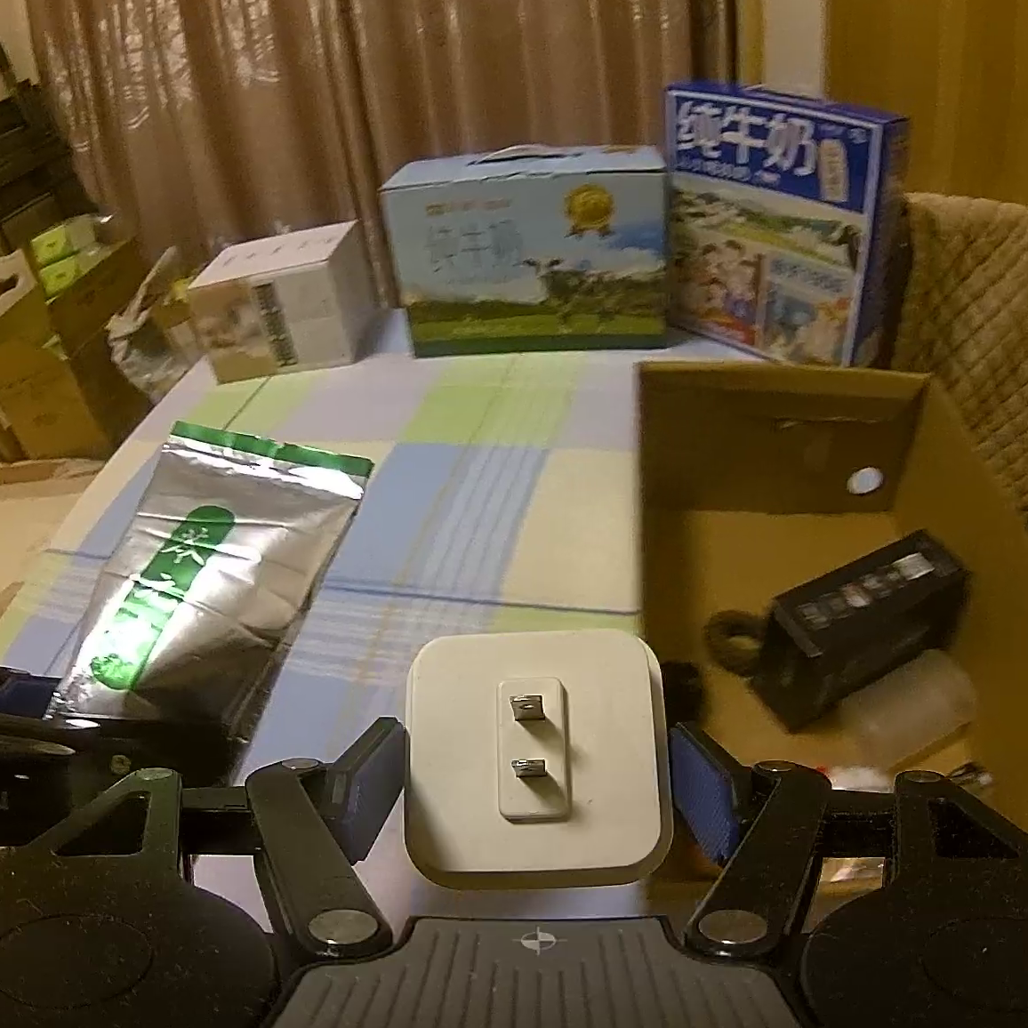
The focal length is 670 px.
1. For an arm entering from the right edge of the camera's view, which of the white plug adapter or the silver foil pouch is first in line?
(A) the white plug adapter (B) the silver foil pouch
(A)
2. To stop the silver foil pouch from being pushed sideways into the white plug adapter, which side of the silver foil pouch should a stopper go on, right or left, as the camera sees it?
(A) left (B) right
(B)
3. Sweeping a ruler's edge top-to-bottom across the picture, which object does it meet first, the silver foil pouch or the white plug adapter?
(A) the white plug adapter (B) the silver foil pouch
(B)
